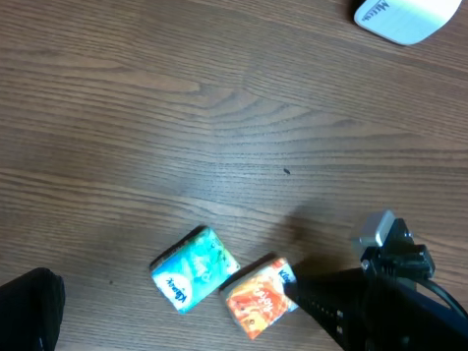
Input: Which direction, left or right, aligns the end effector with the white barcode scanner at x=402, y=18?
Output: right
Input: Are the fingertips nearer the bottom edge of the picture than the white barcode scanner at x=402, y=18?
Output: yes
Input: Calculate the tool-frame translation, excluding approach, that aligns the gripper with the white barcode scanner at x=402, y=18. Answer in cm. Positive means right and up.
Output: (20.8, 7.4)
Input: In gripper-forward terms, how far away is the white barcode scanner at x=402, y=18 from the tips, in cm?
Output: 31.3
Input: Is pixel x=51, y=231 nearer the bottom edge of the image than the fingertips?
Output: no
